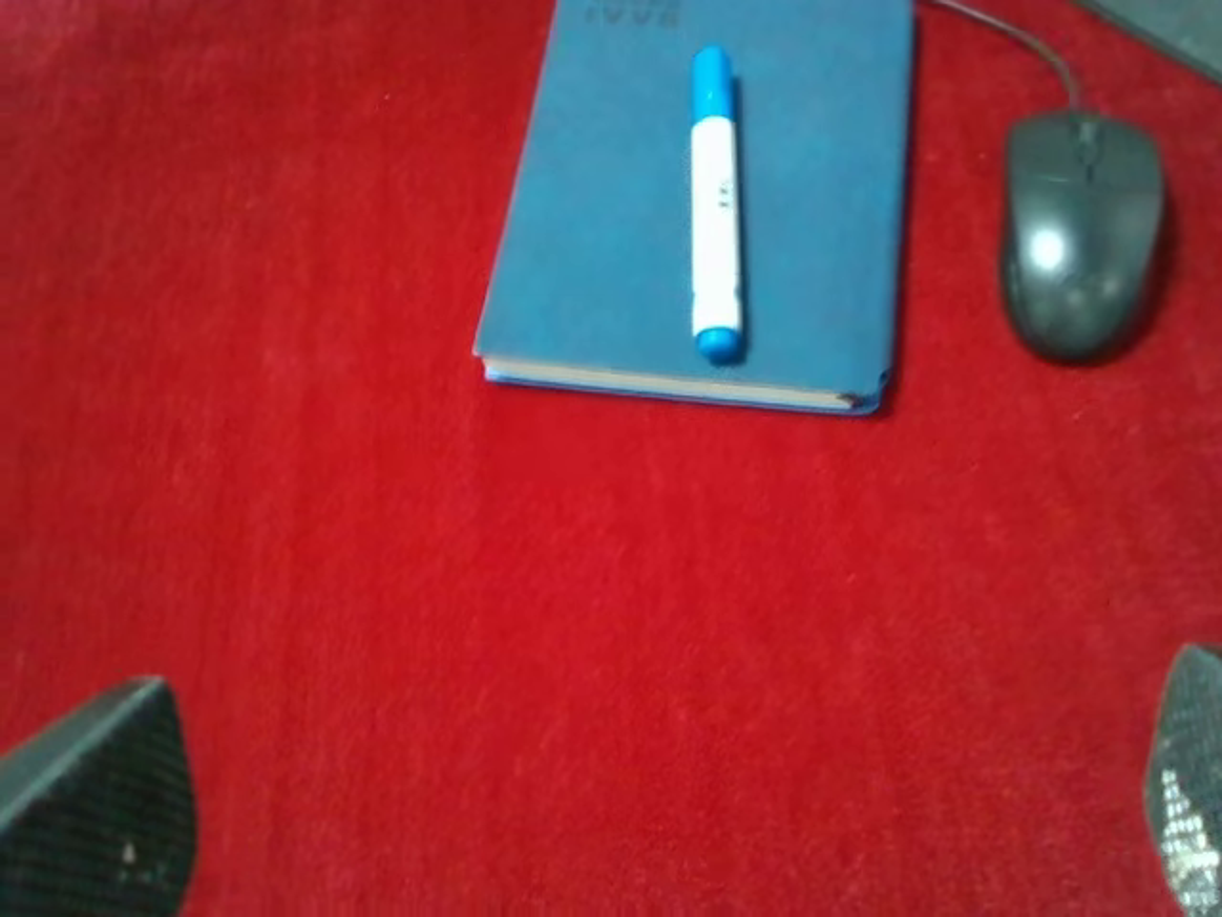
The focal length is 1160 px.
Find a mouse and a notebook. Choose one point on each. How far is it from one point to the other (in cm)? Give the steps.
Mouse: at (1083, 230), depth ≈ 42.2 cm
Notebook: at (590, 230), depth ≈ 46.2 cm
Offset in the image plane ≈ 17.8 cm
Depth offset = 46.2 − 42.2 = 4.0 cm
Straight-line distance = √(offset in the image plane² + depth offset²) = √(17.8² + 4.0²) = 18.2 cm
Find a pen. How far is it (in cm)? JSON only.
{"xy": [711, 201], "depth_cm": 44.6}
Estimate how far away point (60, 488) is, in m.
0.452
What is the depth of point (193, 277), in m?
0.494
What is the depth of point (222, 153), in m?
0.525
